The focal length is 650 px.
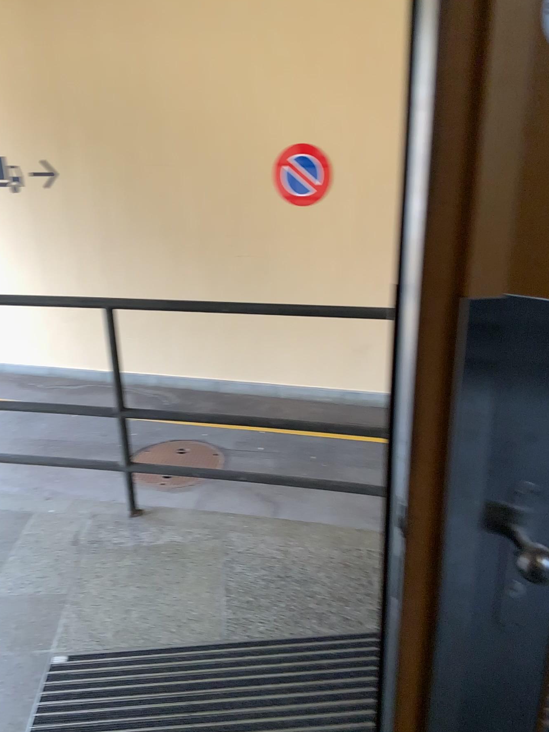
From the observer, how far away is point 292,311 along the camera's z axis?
7.76 feet

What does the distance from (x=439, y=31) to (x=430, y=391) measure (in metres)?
0.38

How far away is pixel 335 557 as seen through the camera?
2.44 meters

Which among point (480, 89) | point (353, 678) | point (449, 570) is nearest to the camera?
point (480, 89)

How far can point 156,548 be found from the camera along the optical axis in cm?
252

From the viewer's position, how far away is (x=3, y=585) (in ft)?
7.60

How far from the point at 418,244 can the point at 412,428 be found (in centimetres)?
23

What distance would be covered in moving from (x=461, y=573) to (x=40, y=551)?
2035mm

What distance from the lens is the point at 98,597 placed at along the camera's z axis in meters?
2.25

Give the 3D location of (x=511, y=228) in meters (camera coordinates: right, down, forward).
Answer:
(0.26, -0.15, 0.72)

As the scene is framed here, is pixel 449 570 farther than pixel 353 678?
No

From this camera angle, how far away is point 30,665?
77.4 inches

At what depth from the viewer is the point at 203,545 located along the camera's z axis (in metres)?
2.53

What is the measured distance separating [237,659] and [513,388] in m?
1.52

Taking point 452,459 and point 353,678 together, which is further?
point 353,678

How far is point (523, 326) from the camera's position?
76 centimetres

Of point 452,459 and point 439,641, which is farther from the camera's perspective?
point 439,641

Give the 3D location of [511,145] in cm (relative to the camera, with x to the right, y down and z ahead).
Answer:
(25, -23, 69)

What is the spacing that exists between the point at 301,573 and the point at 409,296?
5.93 ft

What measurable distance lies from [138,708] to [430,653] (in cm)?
121

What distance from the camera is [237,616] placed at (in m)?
2.15

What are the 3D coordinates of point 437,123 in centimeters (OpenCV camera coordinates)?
(17, -25, 68)

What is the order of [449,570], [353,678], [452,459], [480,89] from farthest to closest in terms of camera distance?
[353,678]
[449,570]
[452,459]
[480,89]
